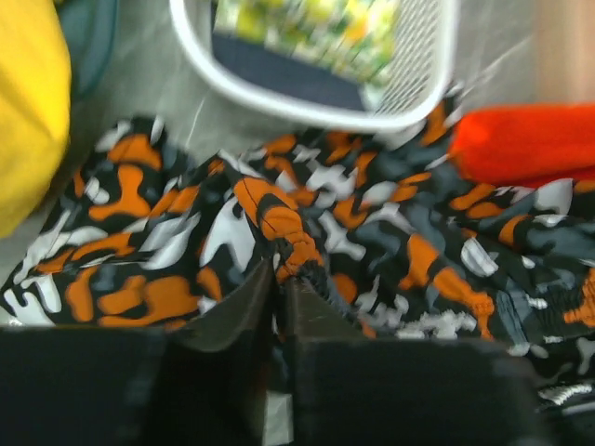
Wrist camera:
### Determine the distance from the point at (x=478, y=352) to the point at (x=34, y=270). Give it in centimeters.
~29.5cm

### Determine the distance from the point at (x=305, y=73) to the point at (x=516, y=13). Give it in centimeters.
~32.6cm

### Determine the distance from the point at (x=193, y=368) to the point at (x=213, y=336). Give it in centimeters.
~2.7cm

### Which one's further back, the point at (x=516, y=13) or the point at (x=34, y=270)?
the point at (x=516, y=13)

### Check which of the point at (x=305, y=73) and the point at (x=472, y=49) is farther from the camera.
the point at (x=472, y=49)

### Tell me the distance from the viewpoint to the point at (x=193, y=368). Give it in centimeters.
~4.6cm

